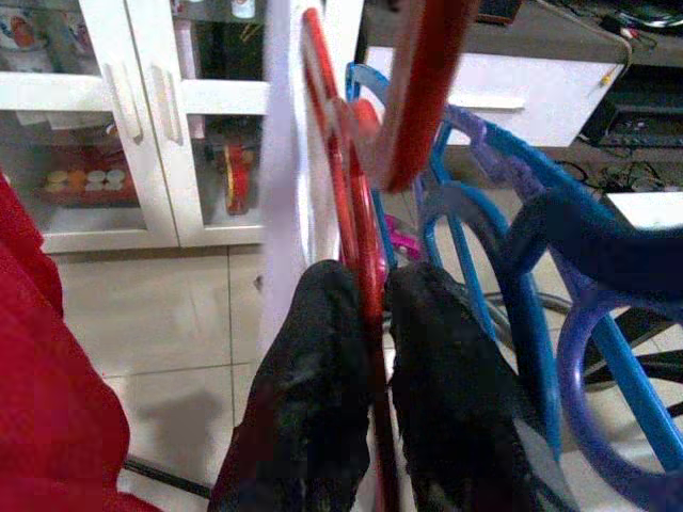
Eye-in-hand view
1. I'd like the distance from the camera to the spot at pixel 110,116. In millimeters, please.
819 mm
2. Quick one: how much further out is the spot at pixel 223,182 than the spot at pixel 334,285? In millimeters, please.
934 mm
3. Which is the more distant of the spot at pixel 304,312 and the spot at pixel 64,200?
The spot at pixel 64,200
